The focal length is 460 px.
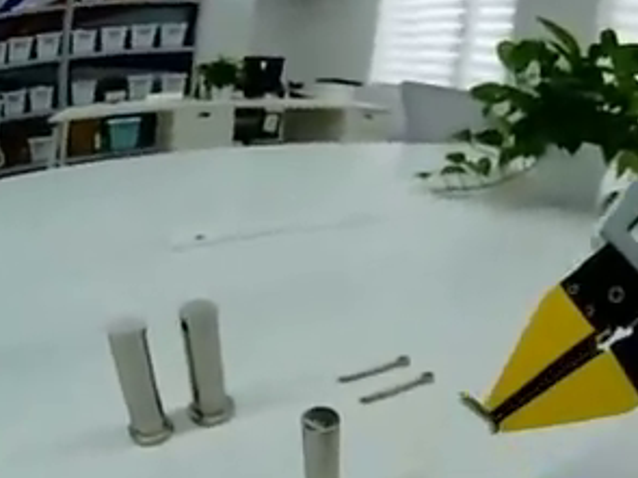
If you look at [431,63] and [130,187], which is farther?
[431,63]

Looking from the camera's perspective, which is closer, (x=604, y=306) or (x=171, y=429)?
(x=604, y=306)

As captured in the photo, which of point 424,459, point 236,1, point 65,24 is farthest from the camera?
point 236,1

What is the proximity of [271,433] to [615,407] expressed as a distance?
0.568 feet

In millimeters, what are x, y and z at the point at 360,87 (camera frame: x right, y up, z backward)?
(308, 1290, -3749)

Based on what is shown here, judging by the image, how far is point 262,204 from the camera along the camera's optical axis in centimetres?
63.6

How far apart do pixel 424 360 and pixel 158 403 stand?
0.571 feet

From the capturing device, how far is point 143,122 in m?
4.394

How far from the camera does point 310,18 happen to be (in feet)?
16.727

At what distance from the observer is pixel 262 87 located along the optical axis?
352.0cm

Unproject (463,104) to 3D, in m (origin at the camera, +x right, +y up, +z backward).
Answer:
(0.456, 0.450, -1.406)

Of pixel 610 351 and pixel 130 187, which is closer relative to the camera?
pixel 610 351

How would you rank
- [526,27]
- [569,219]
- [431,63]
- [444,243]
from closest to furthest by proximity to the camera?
[444,243]
[569,219]
[526,27]
[431,63]

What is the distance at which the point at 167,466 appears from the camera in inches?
7.88

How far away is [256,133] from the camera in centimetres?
384.9

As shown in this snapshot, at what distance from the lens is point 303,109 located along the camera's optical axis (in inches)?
140.11

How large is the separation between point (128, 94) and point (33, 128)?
112.4cm

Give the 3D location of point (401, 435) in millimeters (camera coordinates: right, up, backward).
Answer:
(41, -104, -225)

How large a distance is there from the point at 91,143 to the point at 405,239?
15.195 ft

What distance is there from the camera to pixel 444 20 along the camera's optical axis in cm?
331.8

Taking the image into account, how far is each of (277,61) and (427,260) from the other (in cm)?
349.0

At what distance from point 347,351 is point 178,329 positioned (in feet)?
0.410

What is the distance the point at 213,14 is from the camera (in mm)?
4702
